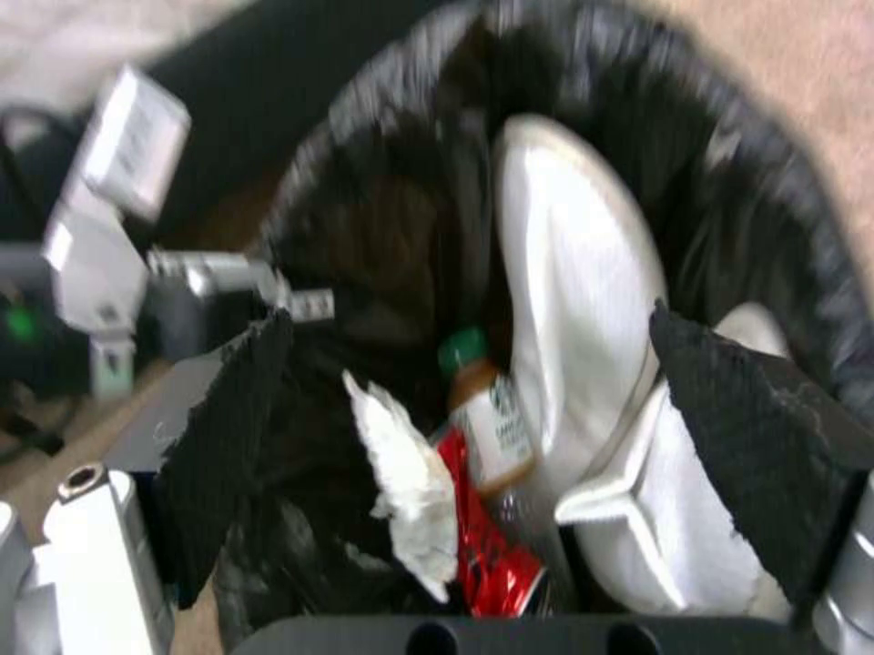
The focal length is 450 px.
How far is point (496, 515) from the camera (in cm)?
30.5
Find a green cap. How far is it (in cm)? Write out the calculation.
Pixel: (465, 347)
Edges: (439, 363), (485, 335)
Size in pixels = √((485 − 439)² + (363 − 335)²) = 54 px
Physical size ≈ 3.6 cm
Distance = focal length × physical size ÷ size in pixels = 450 × 3.6 ÷ 54 = 30.0 cm
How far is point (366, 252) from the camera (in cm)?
25.7
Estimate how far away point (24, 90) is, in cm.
46.8
